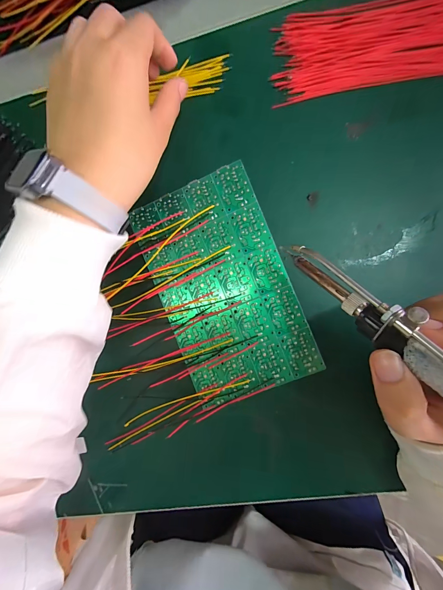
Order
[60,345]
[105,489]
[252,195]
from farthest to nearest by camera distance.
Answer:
[105,489], [252,195], [60,345]

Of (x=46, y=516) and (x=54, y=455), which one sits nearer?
(x=54, y=455)

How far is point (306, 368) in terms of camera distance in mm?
207

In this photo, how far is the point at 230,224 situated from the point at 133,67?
0.363 feet

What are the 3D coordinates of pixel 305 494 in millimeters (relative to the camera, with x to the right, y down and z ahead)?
(70, 167, 223)

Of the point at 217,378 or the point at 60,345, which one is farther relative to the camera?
the point at 217,378

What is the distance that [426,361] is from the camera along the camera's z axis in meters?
0.121

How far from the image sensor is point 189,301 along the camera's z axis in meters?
0.220

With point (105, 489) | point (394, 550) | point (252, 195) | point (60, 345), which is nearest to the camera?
point (60, 345)

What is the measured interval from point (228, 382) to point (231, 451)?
0.068 m

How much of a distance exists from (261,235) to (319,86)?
0.123 m

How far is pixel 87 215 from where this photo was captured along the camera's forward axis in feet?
0.497

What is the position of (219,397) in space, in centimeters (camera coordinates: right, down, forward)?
(-0.1, 8.2, 21.6)

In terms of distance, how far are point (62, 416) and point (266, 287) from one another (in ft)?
0.542

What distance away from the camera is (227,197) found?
212mm

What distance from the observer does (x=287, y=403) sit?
230 mm

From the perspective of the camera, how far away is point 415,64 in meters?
0.196

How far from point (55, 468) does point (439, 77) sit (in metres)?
0.397

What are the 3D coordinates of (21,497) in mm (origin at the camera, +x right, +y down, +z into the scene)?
(-129, 131, 173)

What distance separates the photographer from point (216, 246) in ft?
0.705

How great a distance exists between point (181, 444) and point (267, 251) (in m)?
0.182

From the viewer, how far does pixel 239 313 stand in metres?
0.215

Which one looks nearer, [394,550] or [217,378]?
[217,378]
